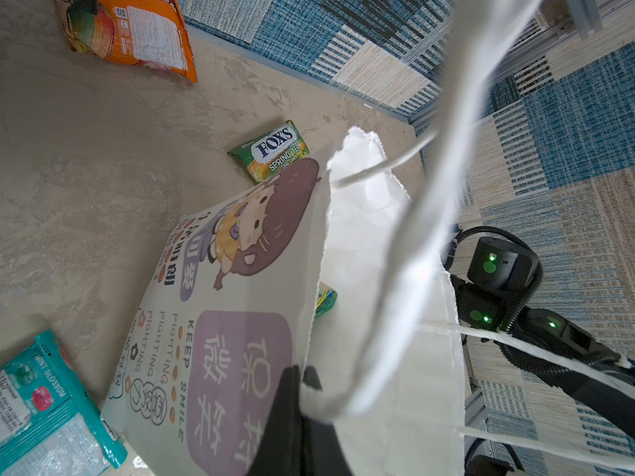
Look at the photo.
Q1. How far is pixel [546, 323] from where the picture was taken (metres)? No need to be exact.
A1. 0.37 m

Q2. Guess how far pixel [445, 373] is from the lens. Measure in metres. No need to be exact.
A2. 0.23 m

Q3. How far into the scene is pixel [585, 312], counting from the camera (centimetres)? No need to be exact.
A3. 60 cm

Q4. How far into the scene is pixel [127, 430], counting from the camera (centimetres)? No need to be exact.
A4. 20 cm

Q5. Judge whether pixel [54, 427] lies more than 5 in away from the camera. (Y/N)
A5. Y

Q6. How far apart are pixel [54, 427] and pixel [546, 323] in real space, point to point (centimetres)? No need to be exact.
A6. 55 cm

